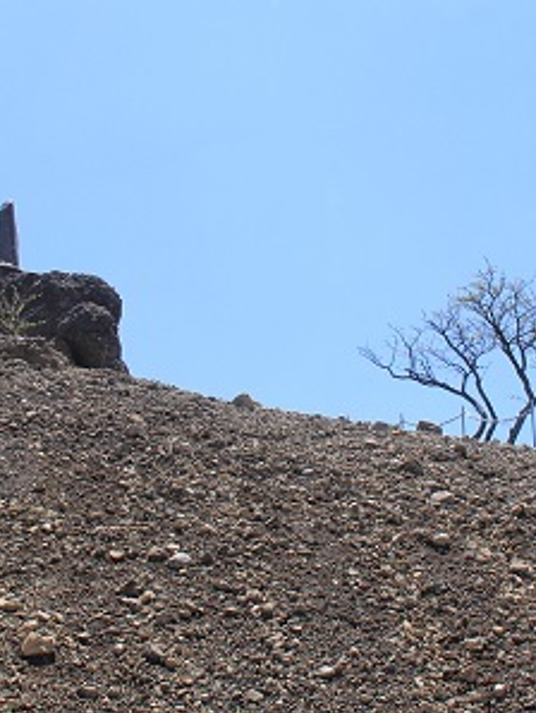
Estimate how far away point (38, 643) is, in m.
5.664
